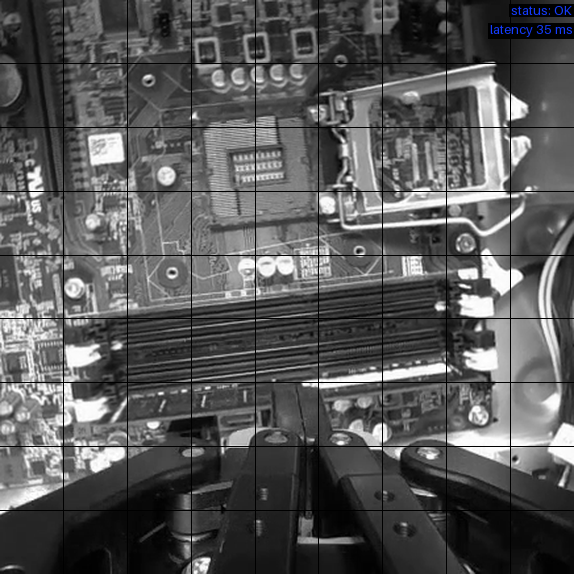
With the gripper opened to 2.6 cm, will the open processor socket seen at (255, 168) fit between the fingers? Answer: No.
